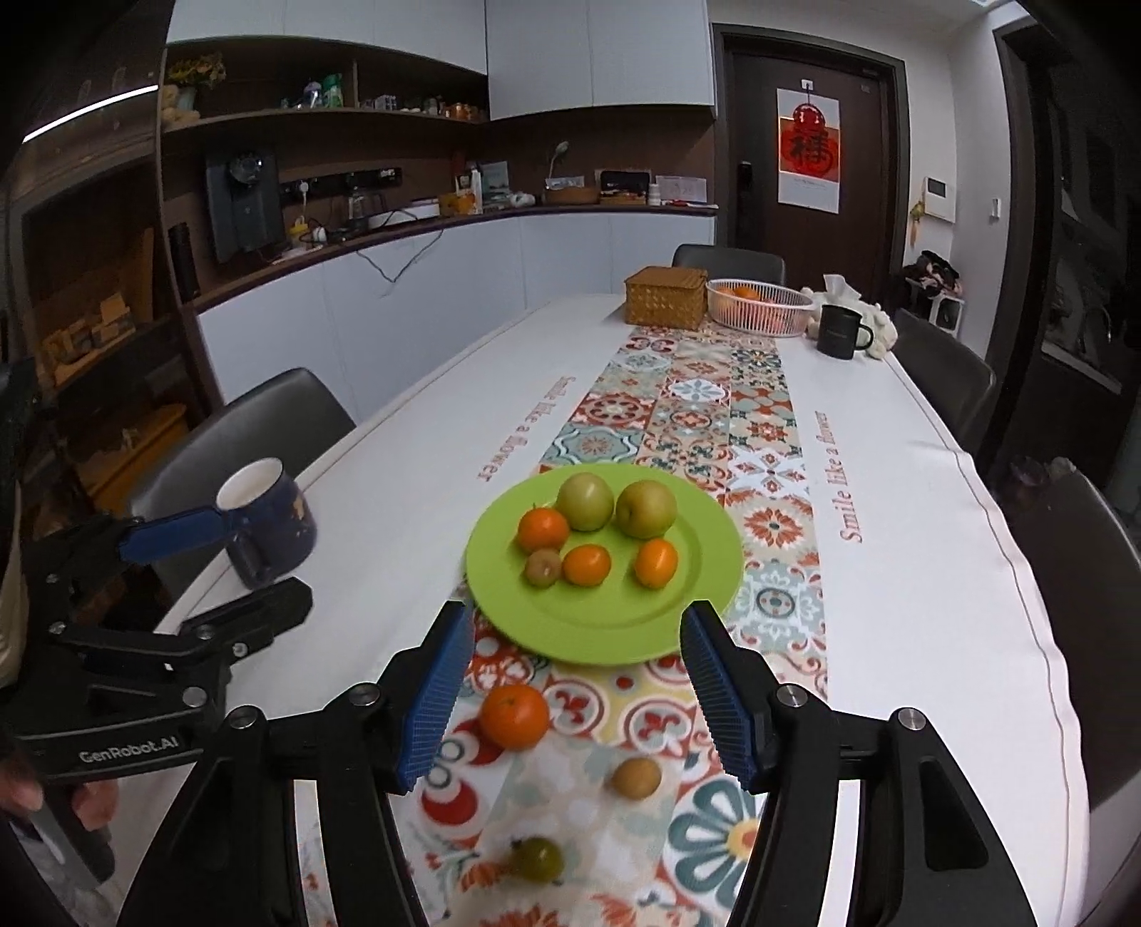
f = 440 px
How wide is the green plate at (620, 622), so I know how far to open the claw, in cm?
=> ~21.0 centimeters.
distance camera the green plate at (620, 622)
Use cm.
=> ~29.5 centimeters.
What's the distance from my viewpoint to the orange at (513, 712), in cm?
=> ~21.9 centimeters.
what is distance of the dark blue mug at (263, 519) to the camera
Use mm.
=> ~309 millimeters.
